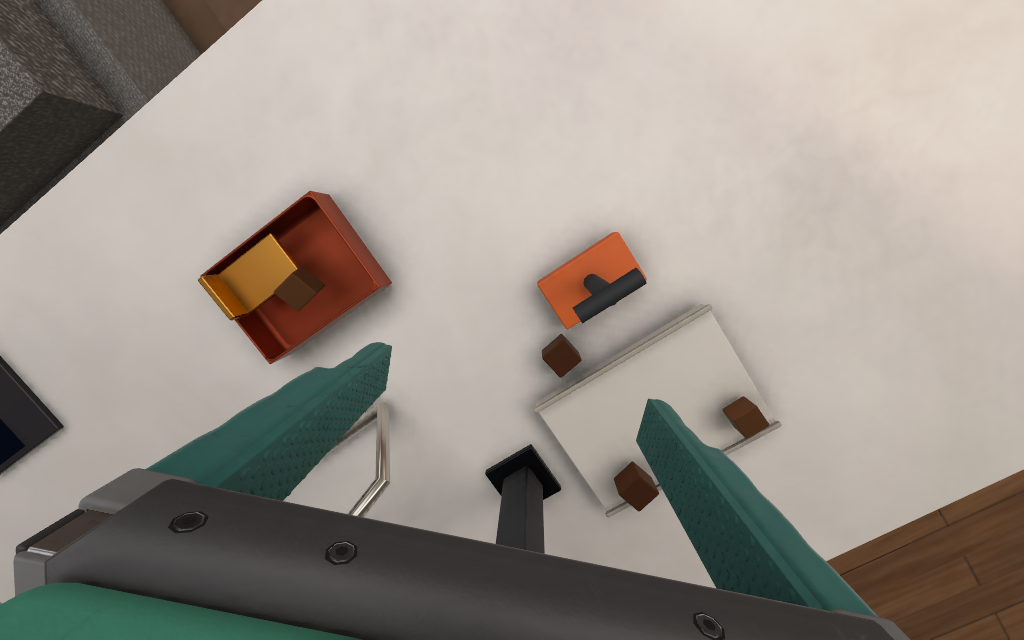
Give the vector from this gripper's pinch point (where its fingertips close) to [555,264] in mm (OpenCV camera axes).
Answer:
(47, -99, 254)

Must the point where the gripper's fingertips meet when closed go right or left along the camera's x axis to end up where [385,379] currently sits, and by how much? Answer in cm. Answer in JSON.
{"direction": "left", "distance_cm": 6.4}

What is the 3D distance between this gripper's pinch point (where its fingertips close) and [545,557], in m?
0.134

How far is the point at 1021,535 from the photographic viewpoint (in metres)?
1.305

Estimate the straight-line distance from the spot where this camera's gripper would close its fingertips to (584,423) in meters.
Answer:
0.290

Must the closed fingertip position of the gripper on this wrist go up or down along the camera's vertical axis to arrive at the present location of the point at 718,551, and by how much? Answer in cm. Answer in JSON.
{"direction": "down", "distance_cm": 3.3}

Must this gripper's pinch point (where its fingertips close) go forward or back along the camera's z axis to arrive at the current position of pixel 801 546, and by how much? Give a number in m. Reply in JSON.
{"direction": "back", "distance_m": 0.097}

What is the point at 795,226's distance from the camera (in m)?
0.437

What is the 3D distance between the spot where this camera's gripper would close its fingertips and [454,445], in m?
0.337

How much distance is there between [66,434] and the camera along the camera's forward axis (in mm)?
538

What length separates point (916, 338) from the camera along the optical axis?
45.4 centimetres

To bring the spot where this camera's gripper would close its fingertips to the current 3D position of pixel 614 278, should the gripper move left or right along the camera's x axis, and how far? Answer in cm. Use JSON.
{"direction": "right", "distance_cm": 10.6}

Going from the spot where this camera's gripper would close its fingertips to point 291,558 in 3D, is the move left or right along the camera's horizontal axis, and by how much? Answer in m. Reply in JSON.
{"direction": "left", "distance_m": 0.035}

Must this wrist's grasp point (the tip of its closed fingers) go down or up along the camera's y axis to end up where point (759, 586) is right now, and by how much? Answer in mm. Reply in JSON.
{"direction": "down", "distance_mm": 30}

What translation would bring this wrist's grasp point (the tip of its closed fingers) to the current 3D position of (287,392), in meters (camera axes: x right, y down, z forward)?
(-0.075, -0.013, -0.072)

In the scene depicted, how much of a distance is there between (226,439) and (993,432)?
2.411ft

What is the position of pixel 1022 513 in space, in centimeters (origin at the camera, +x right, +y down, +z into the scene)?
(161.5, 61.2, 129.0)

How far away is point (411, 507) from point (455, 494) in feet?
0.204

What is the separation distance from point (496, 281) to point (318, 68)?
0.292 metres

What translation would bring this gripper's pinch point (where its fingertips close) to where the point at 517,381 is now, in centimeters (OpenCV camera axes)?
(0.5, 3.7, 28.5)
